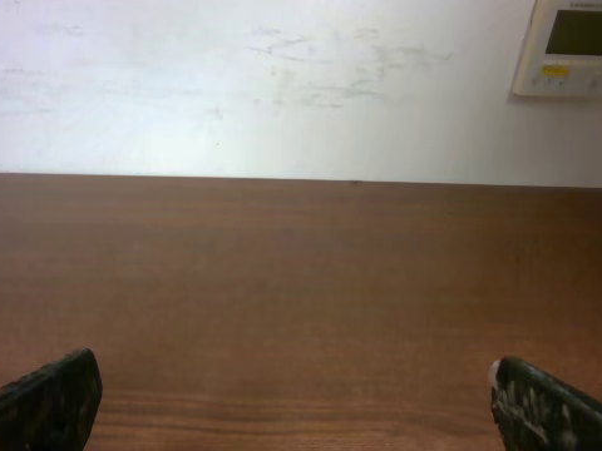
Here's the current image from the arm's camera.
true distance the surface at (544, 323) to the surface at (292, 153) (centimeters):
39.4
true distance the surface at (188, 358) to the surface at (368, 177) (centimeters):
41.4
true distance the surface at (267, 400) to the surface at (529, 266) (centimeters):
33.0
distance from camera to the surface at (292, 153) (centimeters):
61.5
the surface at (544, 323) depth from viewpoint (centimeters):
36.8
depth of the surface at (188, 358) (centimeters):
31.7
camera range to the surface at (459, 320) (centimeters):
36.8
